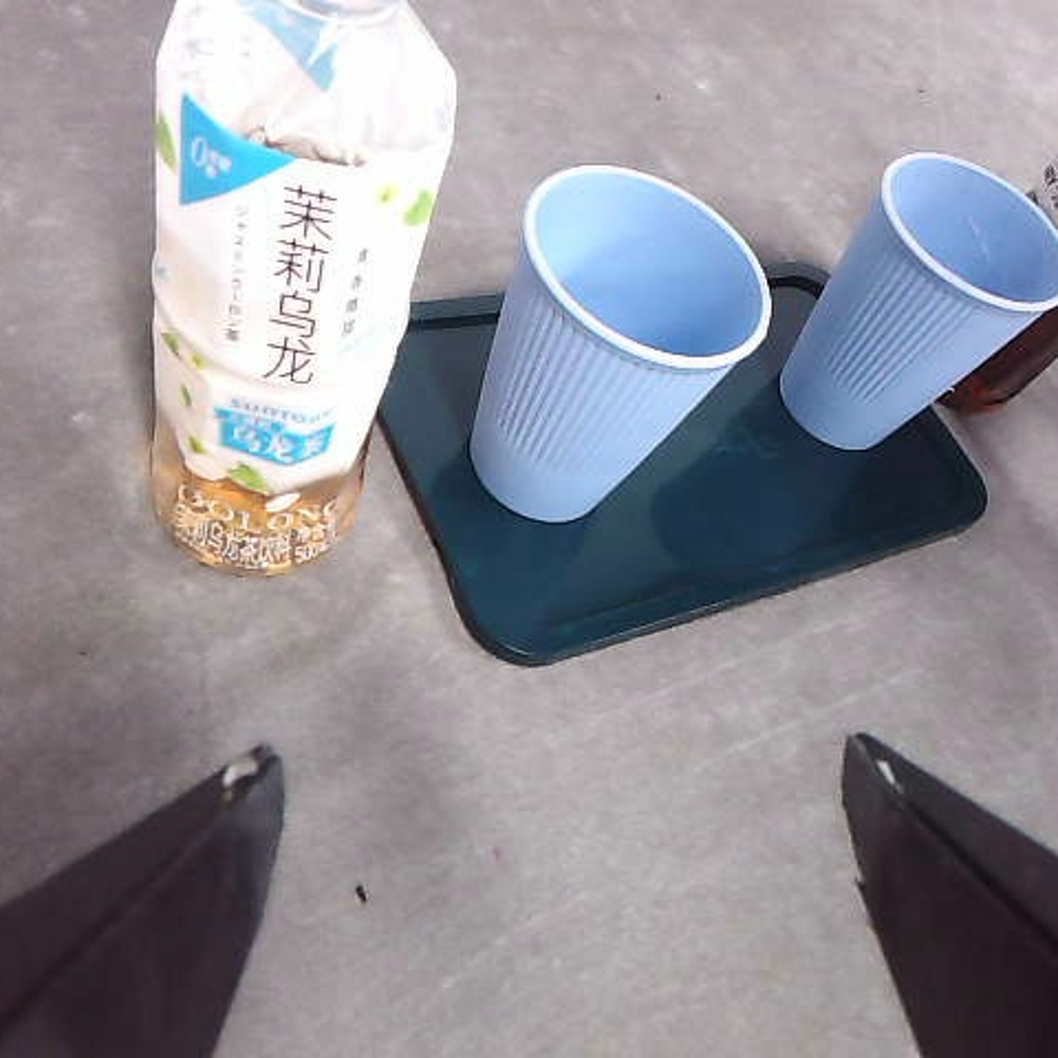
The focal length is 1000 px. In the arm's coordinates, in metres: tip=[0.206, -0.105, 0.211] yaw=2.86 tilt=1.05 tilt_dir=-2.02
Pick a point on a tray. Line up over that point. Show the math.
Tray: pixel (741, 512)
Where the gripper would land: below the image
Error right in the image ~ 0.126 m
Error up in the image ~ 0.205 m
Image right, in the arm's axes = (cos(yaw), sin(yaw)) = (cos(2.86), sin(2.86)) = (-0.961, 0.278)
Image up, in the arm's axes = (-sin(yaw), cos(yaw)) = (-0.278, -0.961)
Move = error right * image right + error up * image up = 0.126 * (-0.961, 0.278) + 0.205 * (-0.278, -0.961) = (-0.178, -0.162) m
Target = tip + move = (0.206, -0.105) + (-0.178, -0.162) = (0.028, -0.267) m
Distance to move = sqrt((-0.178)**2 + (-0.162)**2) = 0.241 m
Lined up already (within 0.02 m)? 0.241 >= 0.02, so no
